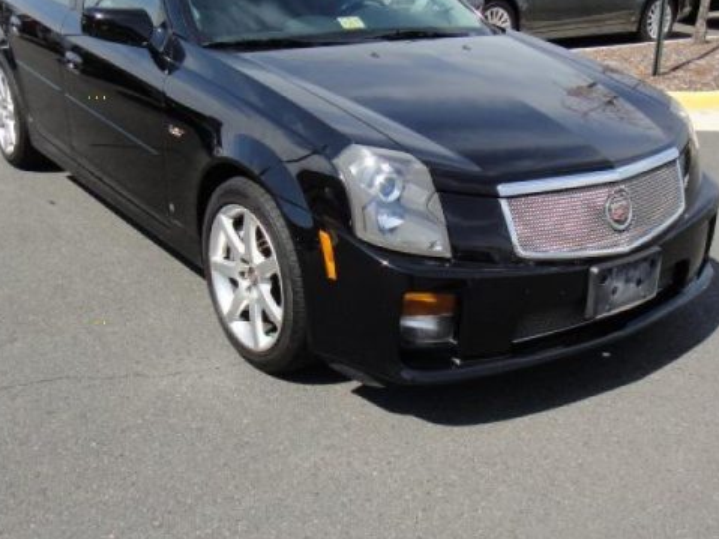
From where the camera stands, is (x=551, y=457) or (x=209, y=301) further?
(x=209, y=301)

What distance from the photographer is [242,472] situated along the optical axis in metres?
2.97

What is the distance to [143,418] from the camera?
3273mm

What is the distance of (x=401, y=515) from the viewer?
2767mm

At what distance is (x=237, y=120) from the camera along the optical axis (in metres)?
3.41

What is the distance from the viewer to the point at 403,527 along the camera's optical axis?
8.91 feet

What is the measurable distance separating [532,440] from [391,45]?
190 centimetres

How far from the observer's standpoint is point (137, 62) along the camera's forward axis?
4.07 metres

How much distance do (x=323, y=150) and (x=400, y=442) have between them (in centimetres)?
102

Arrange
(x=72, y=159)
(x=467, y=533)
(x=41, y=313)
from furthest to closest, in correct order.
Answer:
(x=72, y=159), (x=41, y=313), (x=467, y=533)

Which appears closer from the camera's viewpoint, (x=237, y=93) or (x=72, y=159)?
(x=237, y=93)

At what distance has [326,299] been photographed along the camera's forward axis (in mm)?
3097

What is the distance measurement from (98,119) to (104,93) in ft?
0.55

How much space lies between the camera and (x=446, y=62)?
393 centimetres

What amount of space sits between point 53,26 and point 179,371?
2.36 meters

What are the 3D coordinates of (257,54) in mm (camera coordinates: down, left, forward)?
(-872, 414, 3736)

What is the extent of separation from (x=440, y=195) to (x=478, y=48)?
4.90 ft

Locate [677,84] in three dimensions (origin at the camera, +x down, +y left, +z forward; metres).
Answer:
(-1.77, -3.05, 8.71)

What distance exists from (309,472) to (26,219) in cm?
296

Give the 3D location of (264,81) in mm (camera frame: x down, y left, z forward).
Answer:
(-706, 355, 3463)

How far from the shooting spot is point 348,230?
9.81 ft

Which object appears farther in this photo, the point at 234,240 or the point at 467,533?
the point at 234,240

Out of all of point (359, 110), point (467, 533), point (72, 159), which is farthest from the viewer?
point (72, 159)
